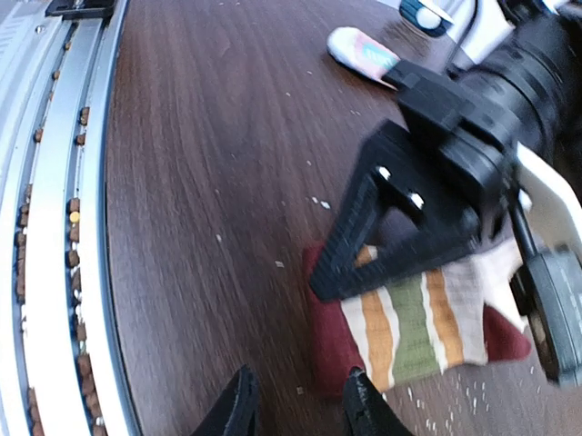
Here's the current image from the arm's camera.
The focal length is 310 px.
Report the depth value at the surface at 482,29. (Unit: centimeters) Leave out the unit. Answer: 56.4
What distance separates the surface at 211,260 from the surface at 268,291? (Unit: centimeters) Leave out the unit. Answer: 3.2
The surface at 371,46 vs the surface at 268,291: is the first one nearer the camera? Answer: No
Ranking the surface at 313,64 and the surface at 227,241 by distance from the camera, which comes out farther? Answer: surface at 313,64
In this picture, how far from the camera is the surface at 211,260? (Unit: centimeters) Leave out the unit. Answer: 14.6
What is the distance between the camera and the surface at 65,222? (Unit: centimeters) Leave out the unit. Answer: 12.4
